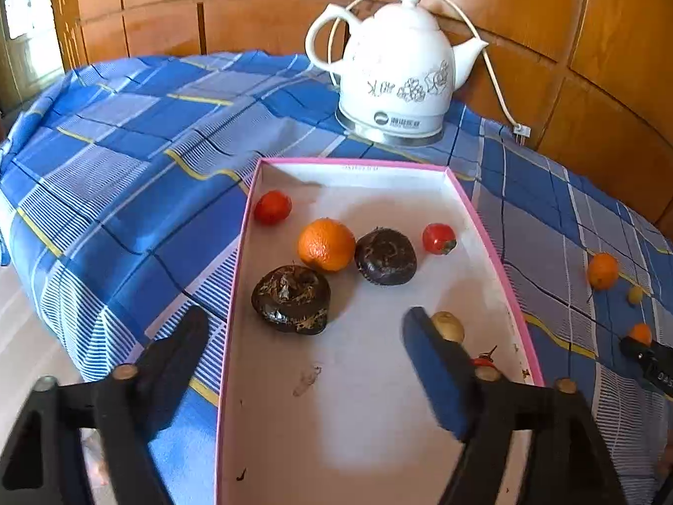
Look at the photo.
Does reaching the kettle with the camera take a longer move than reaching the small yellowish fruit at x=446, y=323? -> yes
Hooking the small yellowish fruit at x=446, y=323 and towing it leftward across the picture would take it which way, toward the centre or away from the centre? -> toward the centre
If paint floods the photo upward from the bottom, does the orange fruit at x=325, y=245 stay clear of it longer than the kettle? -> no
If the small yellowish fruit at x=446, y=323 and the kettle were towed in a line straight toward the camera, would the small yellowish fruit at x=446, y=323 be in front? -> yes
